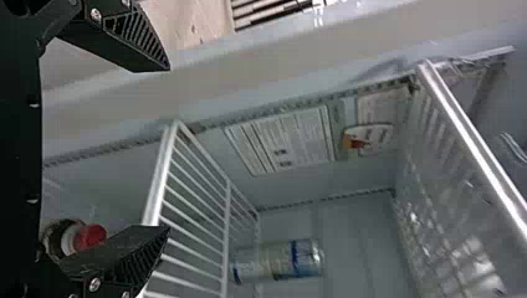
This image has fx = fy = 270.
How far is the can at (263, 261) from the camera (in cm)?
37.3
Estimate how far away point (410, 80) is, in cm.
30.4
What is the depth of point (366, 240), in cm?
51.8
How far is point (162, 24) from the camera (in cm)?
144.3
